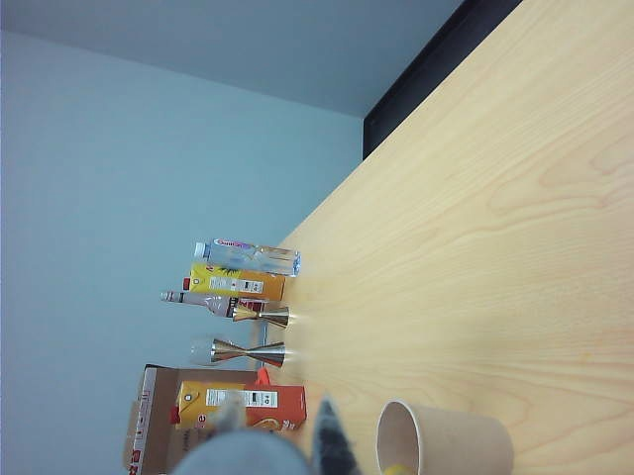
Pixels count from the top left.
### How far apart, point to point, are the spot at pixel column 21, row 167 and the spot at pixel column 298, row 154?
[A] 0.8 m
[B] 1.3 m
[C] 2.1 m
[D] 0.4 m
B

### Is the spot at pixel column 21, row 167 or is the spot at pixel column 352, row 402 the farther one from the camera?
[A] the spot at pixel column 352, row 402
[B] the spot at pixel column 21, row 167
B

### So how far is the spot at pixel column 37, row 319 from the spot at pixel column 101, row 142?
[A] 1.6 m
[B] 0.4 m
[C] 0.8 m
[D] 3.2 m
C

